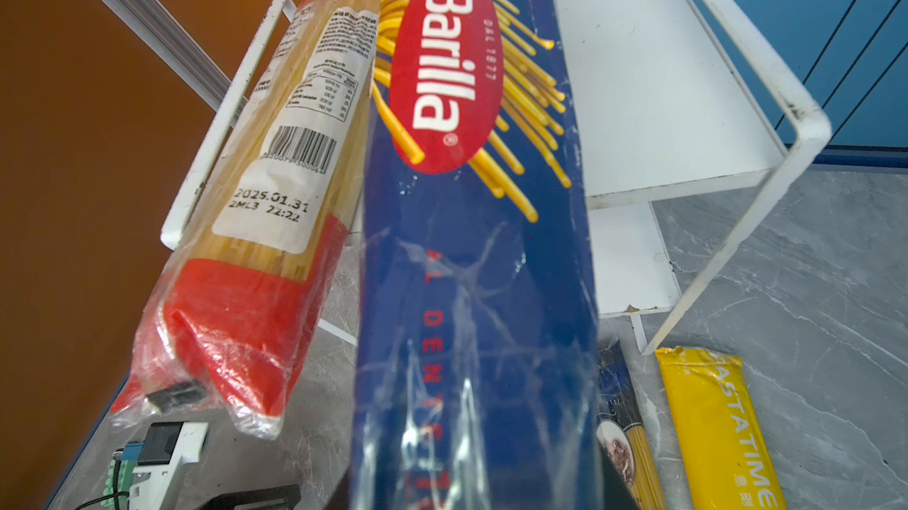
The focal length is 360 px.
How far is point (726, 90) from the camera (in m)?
0.185
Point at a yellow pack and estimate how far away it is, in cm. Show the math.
Location: (721, 443)
Endpoints: (681, 452), (761, 431)
Size in the image = √((761 − 681)² + (452 − 431)²) = 83 px
Actual size ≈ 7.8 cm
Depth = focal length × actual size ÷ size in the image = 360 × 7.8 ÷ 83 = 33.8 cm
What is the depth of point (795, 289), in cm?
43.9
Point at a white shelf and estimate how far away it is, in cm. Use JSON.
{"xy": [654, 77], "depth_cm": 19.9}
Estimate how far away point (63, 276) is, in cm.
51.4
